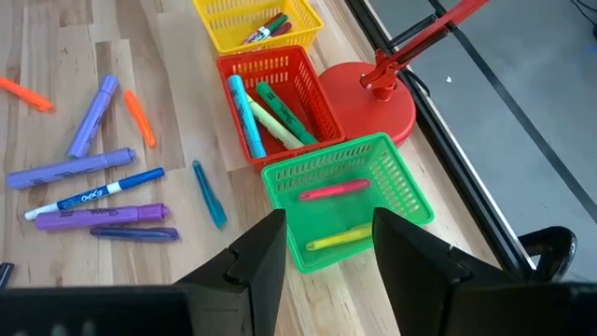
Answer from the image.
In the left-right direction, the green bin seen at <374, 182> is displaced from the claw by 76 mm right.
Only counting the approach direction, the green bin seen at <374, 182> is forward of the fingertip plane by 249 mm.
